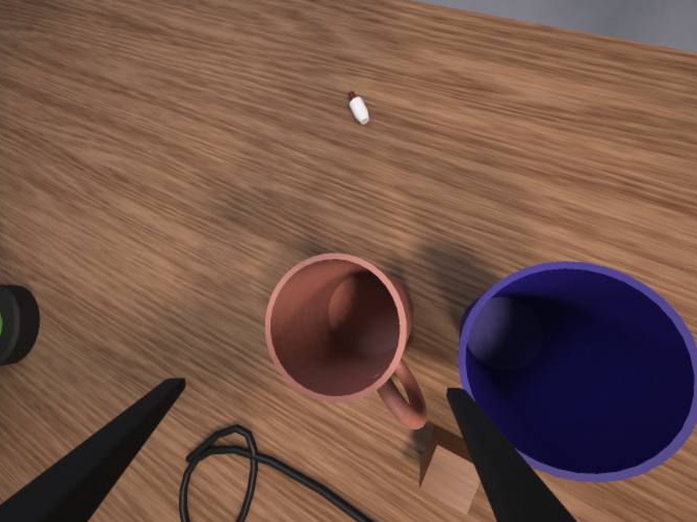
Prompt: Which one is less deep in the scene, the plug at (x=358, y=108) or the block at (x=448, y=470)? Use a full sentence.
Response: Weighing the plug at (x=358, y=108) against the block at (x=448, y=470) for camera distance, the nearer is the block.

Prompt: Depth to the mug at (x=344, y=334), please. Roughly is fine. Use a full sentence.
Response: From the lens, the mug at (x=344, y=334) is about 248 mm away.

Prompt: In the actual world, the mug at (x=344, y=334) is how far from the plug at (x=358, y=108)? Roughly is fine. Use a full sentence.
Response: A string stretched from the mug at (x=344, y=334) to the plug at (x=358, y=108) would measure 191 mm.

